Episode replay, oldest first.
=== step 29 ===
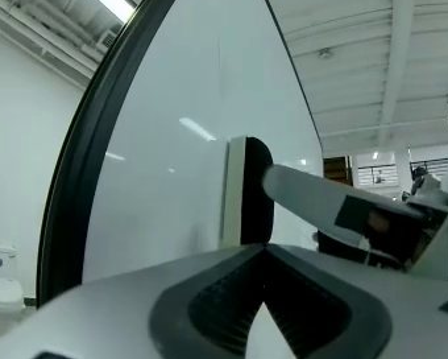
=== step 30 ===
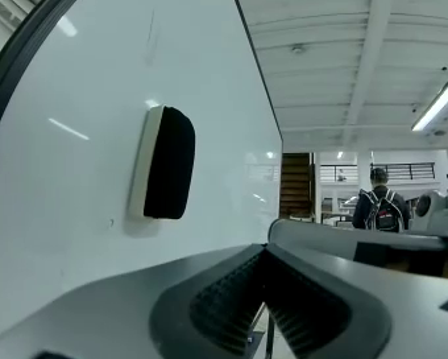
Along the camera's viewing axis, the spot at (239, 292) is 0.090 m out.
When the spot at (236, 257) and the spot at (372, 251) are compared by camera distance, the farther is the spot at (236, 257).
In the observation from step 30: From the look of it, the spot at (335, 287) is 0.060 m from the camera.
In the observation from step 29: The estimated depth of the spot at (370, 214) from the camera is 0.091 m.
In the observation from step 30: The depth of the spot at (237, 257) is 0.097 m.
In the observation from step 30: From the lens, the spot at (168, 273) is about 0.079 m away.
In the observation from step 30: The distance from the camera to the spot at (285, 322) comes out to 0.091 m.
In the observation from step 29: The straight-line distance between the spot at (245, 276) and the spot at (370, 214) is 0.074 m.
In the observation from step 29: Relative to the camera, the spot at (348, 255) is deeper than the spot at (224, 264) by 0.043 m.
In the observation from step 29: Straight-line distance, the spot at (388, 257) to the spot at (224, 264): 0.089 m.
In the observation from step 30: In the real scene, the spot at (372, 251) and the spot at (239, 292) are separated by 0.064 m, point to point.
